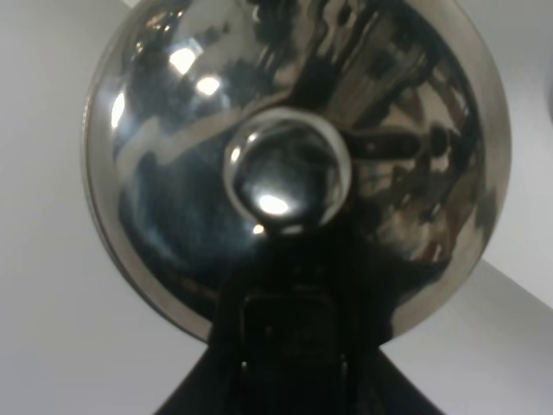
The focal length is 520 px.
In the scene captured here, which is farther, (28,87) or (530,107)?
(28,87)

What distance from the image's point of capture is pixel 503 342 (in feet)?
1.279

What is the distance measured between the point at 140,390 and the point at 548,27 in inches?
13.22

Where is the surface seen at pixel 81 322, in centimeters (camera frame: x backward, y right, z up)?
(-38.3, -14.0, -8.4)

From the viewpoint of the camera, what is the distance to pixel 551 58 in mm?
213

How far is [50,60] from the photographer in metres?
0.385

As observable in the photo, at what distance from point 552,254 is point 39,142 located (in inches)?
13.98

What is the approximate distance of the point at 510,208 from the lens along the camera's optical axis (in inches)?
12.45

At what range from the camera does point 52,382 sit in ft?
1.250

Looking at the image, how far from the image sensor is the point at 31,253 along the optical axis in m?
0.384

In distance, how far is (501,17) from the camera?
21.1 centimetres

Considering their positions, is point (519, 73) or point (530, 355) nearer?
point (519, 73)

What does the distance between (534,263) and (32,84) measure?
14.57 inches

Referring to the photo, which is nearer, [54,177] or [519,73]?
[519,73]

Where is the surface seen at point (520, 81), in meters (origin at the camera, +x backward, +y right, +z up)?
(-0.231, 0.107, 0.054)

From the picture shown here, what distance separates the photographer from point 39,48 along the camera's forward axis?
0.386m

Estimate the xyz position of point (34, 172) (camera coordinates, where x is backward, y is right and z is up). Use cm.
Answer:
(-38.3, -17.4, 2.4)

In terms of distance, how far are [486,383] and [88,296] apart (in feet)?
0.971

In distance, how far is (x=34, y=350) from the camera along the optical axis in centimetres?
38.1

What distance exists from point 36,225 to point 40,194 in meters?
0.023

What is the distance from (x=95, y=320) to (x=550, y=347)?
1.090ft
